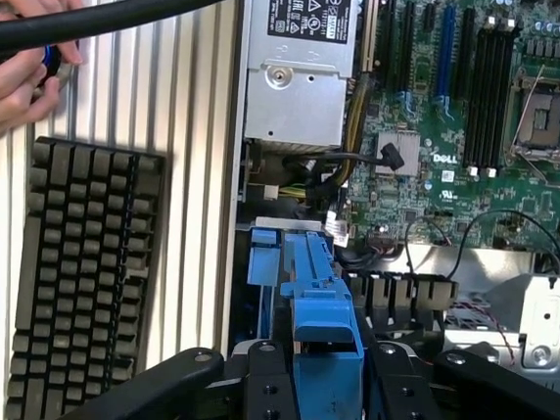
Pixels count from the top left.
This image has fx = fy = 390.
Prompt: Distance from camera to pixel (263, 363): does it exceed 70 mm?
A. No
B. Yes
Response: B

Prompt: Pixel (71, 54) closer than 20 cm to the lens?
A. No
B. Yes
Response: A

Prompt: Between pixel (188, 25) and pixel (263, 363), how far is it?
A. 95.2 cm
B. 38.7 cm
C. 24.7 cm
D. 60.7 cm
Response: B

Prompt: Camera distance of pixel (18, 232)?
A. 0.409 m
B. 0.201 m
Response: A

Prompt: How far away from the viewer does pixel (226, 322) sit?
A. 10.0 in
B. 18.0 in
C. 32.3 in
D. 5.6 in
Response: A

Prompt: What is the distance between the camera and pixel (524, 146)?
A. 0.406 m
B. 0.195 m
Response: A

